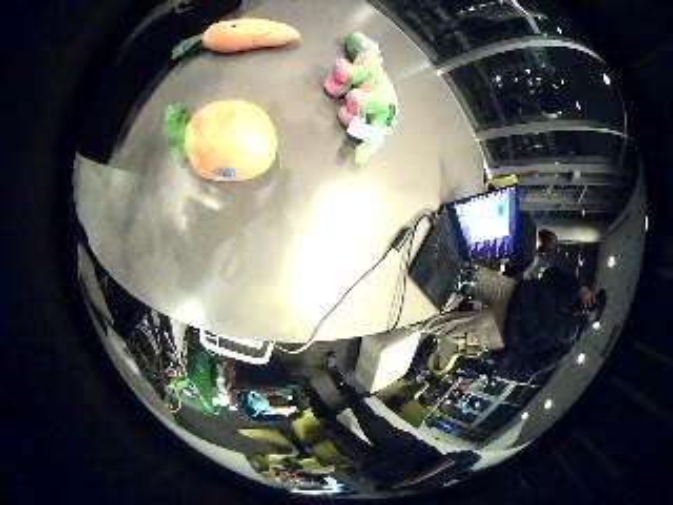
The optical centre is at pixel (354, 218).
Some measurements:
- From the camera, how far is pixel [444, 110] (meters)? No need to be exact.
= 0.50
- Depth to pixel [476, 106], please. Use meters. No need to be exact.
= 2.00
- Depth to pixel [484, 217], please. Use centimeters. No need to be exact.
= 42
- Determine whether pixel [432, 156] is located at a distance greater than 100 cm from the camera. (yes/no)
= No.
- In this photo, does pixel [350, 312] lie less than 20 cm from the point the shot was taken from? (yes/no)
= No.
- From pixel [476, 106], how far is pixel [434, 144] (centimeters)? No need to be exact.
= 295
